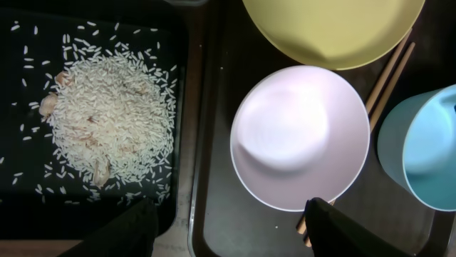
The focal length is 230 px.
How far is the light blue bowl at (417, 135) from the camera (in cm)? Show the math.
Real span ≈ 10.3 cm
Opposite edges: (416, 96), (416, 197)
Apparent span = 197 - 96 = 101 px
Distance = focal length * real span / apparent span = 230 * 10.3 / 101 = 23.5 cm
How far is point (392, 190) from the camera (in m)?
0.26
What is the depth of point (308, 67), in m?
0.18
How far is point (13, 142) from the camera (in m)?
0.20
